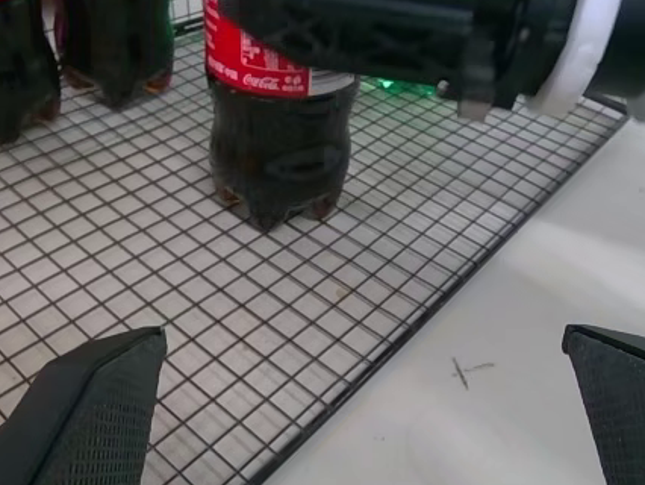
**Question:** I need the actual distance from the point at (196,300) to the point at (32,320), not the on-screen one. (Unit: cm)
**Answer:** roughly 6.1 centimetres

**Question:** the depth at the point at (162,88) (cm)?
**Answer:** 34.3 centimetres.

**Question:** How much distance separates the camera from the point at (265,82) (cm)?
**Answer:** I'd estimate 21.8 centimetres.

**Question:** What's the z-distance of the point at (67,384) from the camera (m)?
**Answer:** 0.074 metres.

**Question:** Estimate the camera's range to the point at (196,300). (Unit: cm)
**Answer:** Approximately 23.6 centimetres.

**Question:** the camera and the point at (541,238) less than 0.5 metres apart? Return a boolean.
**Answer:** True

